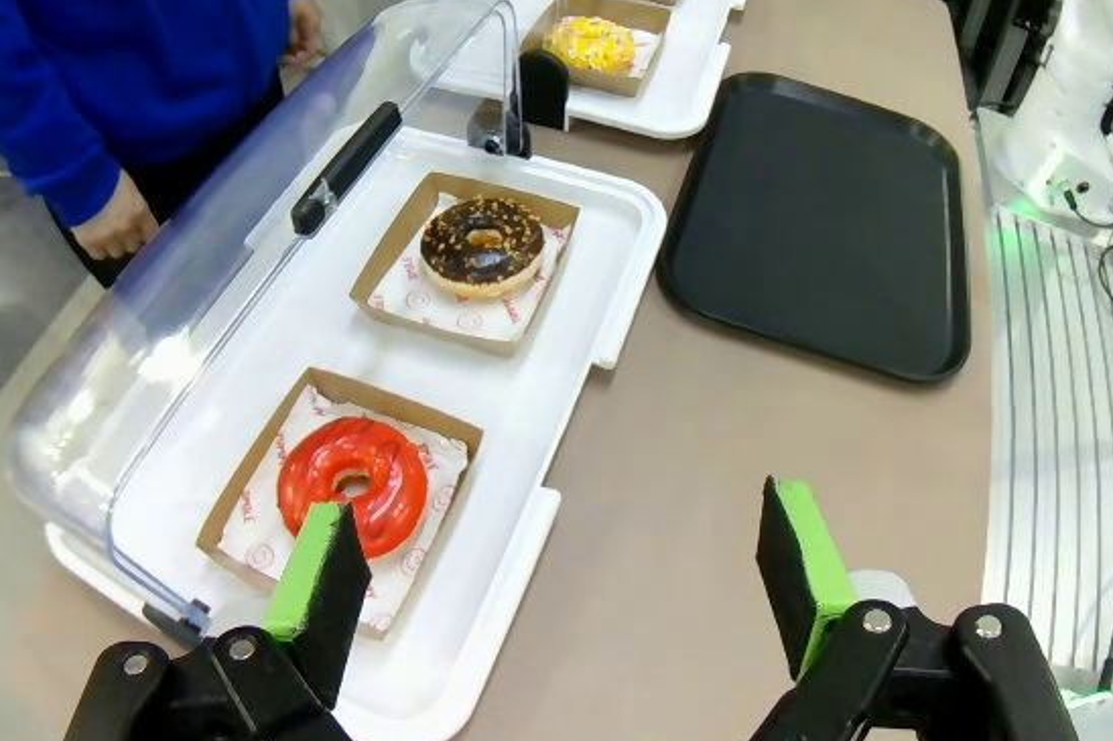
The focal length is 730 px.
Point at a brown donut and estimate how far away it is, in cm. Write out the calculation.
Location: (484, 244)
Edge pixels: (421, 247), (541, 247)
Size in the image = 541 - 421 = 120 px
Actual size ≈ 9.1 cm
Depth = focal length · actual size / size in the image = 730 · 9.1 / 120 = 55.4 cm
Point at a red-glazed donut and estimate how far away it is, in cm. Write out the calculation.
Location: (352, 447)
Edge pixels: (285, 463), (423, 505)
Size in the image = √((423 - 285)² + (505 - 463)²) = 144 px
Actual size ≈ 8.8 cm
Depth = focal length · actual size / size in the image = 730 · 8.8 / 144 = 44.6 cm
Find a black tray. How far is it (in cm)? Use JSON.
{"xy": [817, 220], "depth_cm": 60.6}
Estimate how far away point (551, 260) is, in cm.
56.6
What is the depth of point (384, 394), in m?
0.468
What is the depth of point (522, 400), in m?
0.493
